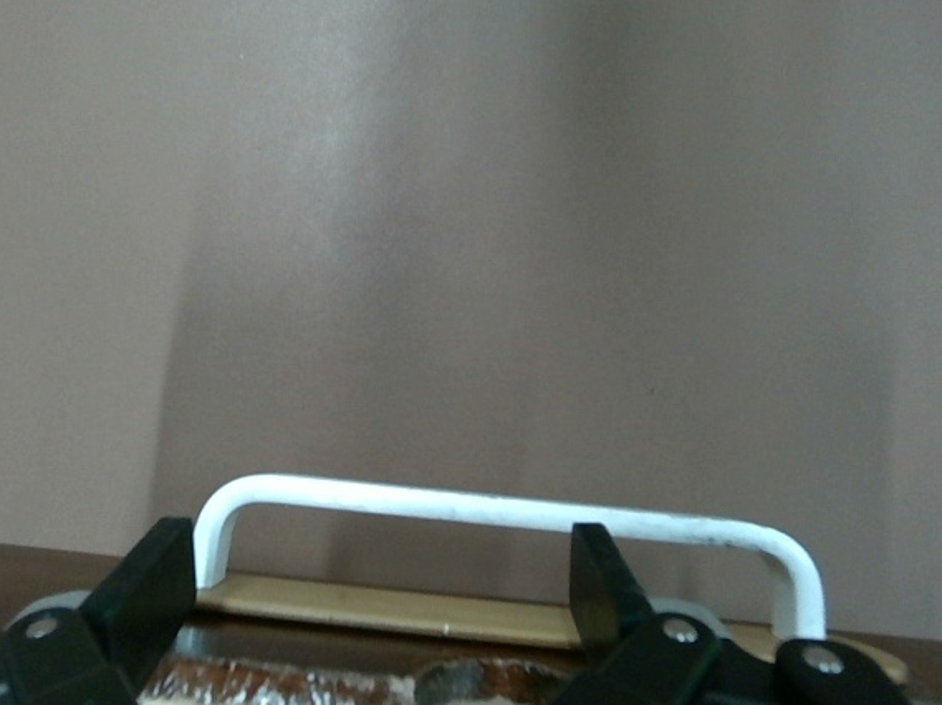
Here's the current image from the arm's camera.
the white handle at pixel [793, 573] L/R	Right
